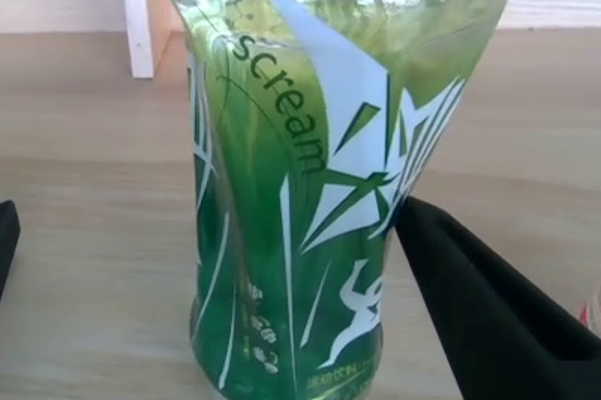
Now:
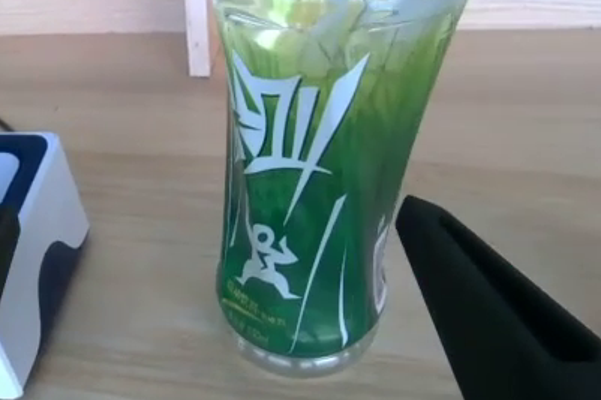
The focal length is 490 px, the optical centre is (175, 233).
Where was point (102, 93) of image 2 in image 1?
[41, 96]
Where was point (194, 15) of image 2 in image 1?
[133, 13]
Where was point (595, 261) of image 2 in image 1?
[541, 267]
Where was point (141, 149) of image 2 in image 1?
[78, 155]
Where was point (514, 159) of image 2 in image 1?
[461, 161]
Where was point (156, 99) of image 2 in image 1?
[97, 102]
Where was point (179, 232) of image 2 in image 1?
[113, 246]
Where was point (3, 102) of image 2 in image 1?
out of view
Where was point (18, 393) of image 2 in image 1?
out of view
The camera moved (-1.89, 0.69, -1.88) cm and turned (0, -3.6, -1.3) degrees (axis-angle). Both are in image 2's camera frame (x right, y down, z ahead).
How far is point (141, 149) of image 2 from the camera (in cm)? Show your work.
In image 1: (78, 155)
Lens distortion: small
Without the rotation = (78, 155) rotated by (0, 3.6, 1.3) degrees = (111, 154)
Shift in x = 111 - 141 = -30 px
Pixels from centre = 111 - 175 = -64 px
Depth = (focal length * move right - pixels from centre * move ahead) / shift = (490 * (-1.89) - (-64) * (-1.88)) / (-30) = (-926.1 - 120.32) / (-30) = -1046.42 / (-30) = 34.9 cm
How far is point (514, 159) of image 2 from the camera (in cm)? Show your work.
In image 1: (461, 161)
Lens distortion: small
Without the rotation = (461, 161) rotated by (0, 3.6, 1.3) degrees = (506, 165)
Shift in x = 506 - 514 = -8 px, too small to triangulate
Estimated depth: about 30.0 cm
